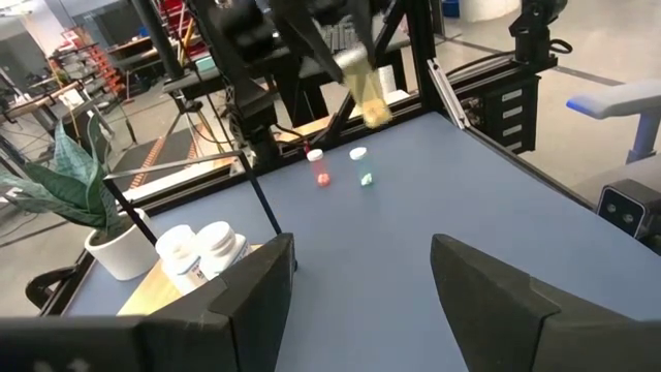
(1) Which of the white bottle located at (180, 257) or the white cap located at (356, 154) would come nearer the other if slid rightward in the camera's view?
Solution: the white bottle
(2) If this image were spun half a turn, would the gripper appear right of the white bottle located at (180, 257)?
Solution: no
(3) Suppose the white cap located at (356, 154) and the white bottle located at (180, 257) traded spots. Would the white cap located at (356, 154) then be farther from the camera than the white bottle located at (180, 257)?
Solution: no
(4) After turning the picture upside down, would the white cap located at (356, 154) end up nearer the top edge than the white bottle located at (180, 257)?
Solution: no
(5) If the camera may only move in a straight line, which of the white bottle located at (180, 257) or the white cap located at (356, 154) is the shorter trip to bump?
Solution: the white bottle
